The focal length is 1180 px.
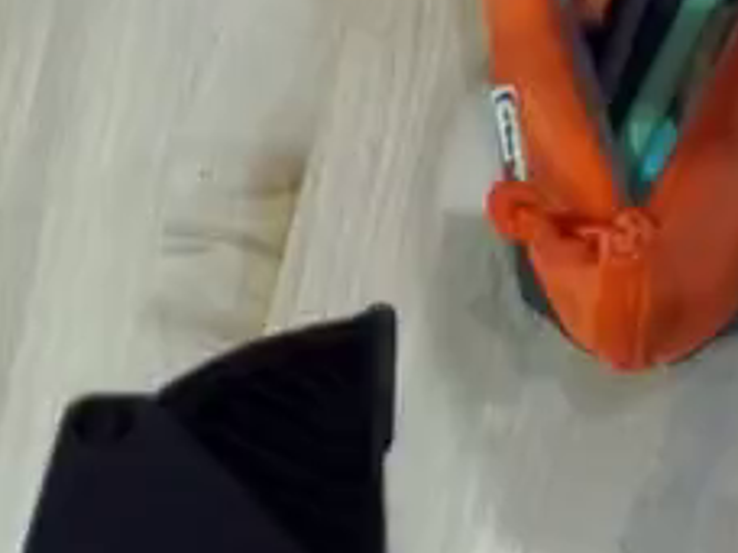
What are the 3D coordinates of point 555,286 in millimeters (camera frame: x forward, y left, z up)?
(306, -49, -3)

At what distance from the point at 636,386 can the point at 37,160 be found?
0.23 meters

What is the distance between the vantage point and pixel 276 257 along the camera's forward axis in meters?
0.41

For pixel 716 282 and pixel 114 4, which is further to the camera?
pixel 114 4

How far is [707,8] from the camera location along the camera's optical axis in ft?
1.08

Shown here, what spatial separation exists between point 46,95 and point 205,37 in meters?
0.07

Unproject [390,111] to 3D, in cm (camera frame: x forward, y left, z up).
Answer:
(39.0, -0.7, 5.5)

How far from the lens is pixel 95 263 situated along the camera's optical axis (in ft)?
1.40

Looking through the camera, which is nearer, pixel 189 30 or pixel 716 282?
pixel 716 282

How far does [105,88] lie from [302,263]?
95mm

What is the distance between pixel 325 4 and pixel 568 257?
0.15 meters

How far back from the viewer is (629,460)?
379 mm

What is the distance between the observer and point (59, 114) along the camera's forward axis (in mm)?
424

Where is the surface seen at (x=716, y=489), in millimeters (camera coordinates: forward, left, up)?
(372, -110, -68)

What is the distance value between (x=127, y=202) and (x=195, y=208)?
0.086 ft

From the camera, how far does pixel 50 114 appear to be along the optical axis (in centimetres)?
42.6

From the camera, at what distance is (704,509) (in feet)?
1.23

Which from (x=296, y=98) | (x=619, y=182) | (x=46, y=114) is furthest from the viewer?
(x=46, y=114)

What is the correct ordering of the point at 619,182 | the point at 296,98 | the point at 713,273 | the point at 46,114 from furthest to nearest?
the point at 46,114 → the point at 296,98 → the point at 713,273 → the point at 619,182

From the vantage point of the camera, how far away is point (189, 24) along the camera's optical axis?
407mm

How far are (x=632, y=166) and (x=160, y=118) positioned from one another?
172 mm

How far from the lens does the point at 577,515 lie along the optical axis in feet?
1.26
